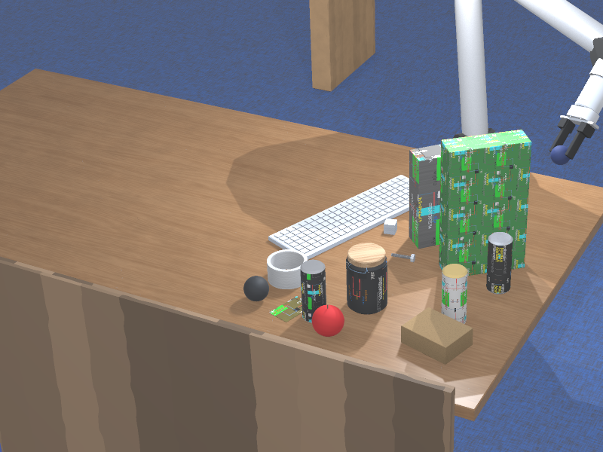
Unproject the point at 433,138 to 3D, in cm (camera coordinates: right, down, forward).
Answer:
(49.8, -33.2, 513.7)

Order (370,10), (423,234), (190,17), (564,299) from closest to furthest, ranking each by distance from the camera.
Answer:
(423,234)
(564,299)
(370,10)
(190,17)

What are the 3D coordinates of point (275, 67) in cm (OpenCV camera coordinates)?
(-11.0, -67.0, 573.8)

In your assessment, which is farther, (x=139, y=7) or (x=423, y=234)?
(x=139, y=7)

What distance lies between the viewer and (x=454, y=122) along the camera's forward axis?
5.242m

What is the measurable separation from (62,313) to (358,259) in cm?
63.6

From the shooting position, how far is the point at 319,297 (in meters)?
2.888

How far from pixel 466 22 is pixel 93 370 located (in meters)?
1.198

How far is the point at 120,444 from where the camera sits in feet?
9.832

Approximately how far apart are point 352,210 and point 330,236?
0.429 feet

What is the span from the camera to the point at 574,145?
2.907 meters

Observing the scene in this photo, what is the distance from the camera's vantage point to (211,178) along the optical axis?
11.446 feet

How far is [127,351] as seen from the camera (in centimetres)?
283.4

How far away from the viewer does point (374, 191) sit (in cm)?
336.7

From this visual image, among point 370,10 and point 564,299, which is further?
point 370,10

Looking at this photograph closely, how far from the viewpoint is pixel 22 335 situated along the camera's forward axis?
2978 millimetres

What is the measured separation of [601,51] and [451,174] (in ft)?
1.379
